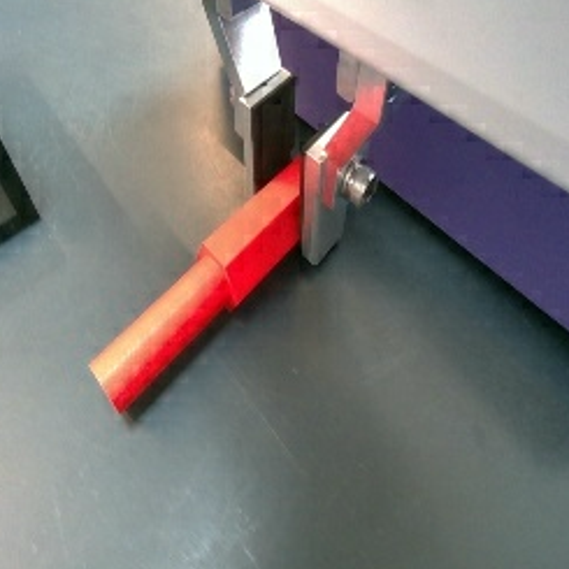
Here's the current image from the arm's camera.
### Please tell me whether pixel (22, 66) or pixel (558, 414) is farther from the camera.
Pixel (22, 66).

### Give the depth of pixel (38, 240) relative to the camera.
146 mm.

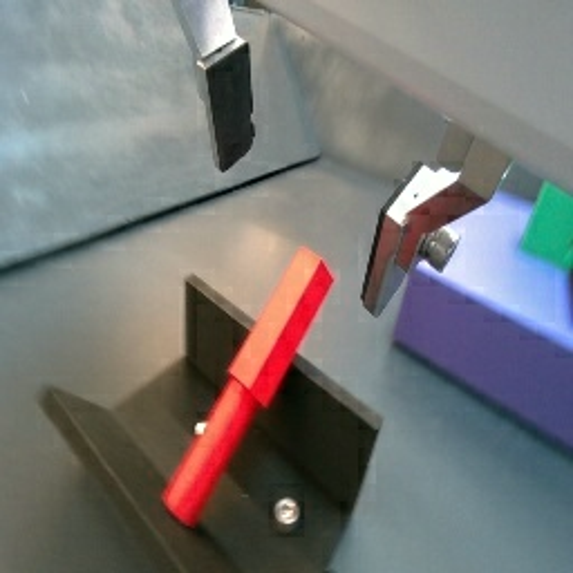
### Please tell me whether pixel (477, 372) or pixel (121, 453) is farther from the camera.
Pixel (477, 372).

### Give the depth of pixel (271, 341) relative to the camera.
148 mm.

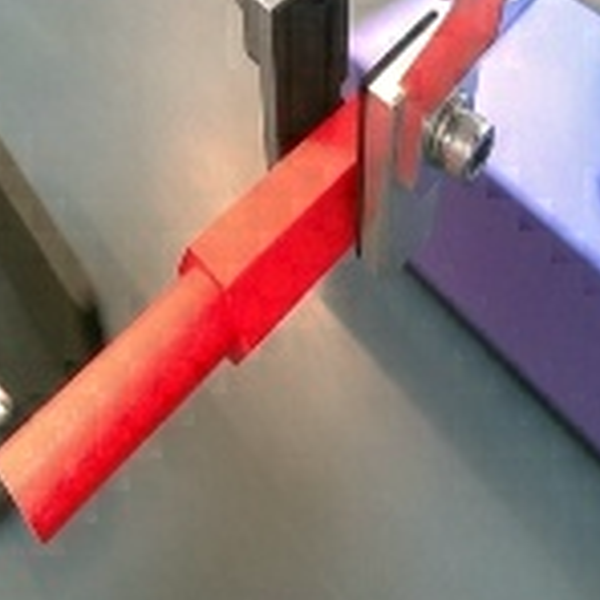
### Please tell me whether pixel (346, 581) or pixel (135, 26) is farther from the camera.
Pixel (135, 26).

### Give the depth of pixel (293, 375) relative to the camera.
225 mm.

